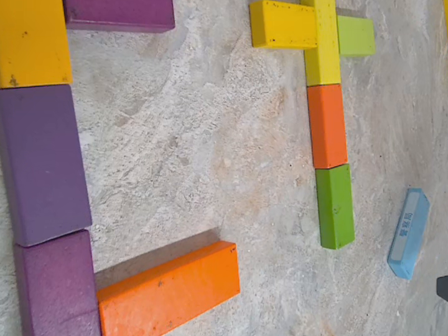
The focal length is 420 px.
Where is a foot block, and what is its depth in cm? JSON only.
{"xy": [32, 112], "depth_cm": 16.9}
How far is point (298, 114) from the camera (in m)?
0.315
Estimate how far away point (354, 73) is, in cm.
37.7
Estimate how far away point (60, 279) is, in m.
0.175
